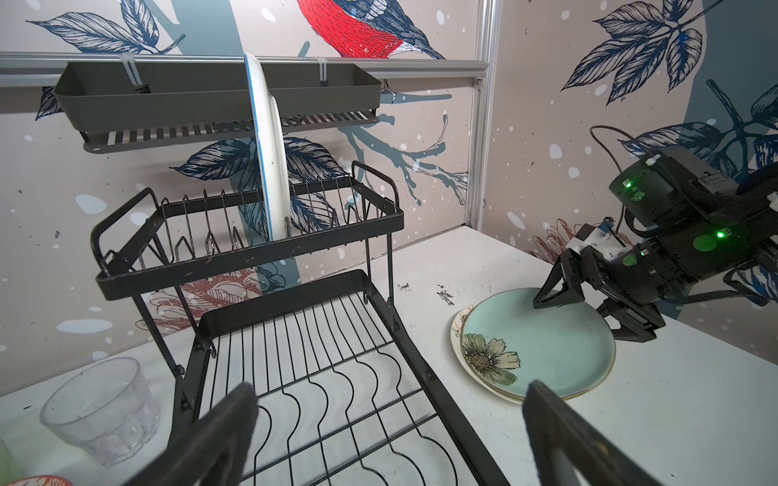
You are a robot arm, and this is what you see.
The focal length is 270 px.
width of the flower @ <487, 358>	8.1cm
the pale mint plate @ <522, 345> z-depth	43.1cm
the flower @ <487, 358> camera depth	40.9cm
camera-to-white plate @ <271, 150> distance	22.7cm
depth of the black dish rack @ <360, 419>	34.4cm
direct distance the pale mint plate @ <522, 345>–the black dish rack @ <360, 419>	26.8cm
